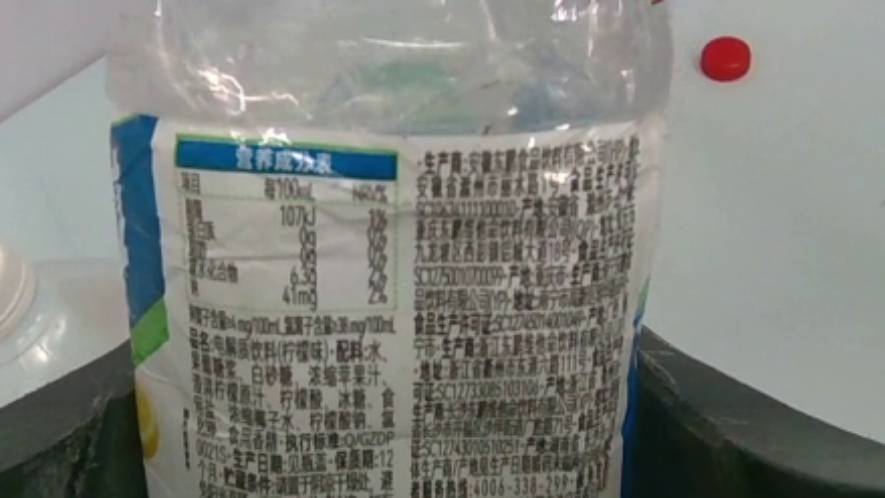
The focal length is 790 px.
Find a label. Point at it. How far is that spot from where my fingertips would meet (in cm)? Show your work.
Where the fingertips would meet: pixel (400, 305), depth ≈ 14.9 cm
Label: pixel (384, 327), depth ≈ 8.2 cm
Ahead = object depth - fingertip depth = 8.2 - 14.9 = -6.7 cm
Right of the fingertips ≈ -0.1 cm
Down from the fingertips ≈ -0.6 cm
Straight-line distance = √(ahead² + right² + down²) = √((-6.7)² + (-0.1)² + (-0.6)²) = 6.7 cm
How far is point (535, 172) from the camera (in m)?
0.08
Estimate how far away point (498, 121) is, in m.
0.08
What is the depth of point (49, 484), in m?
0.07
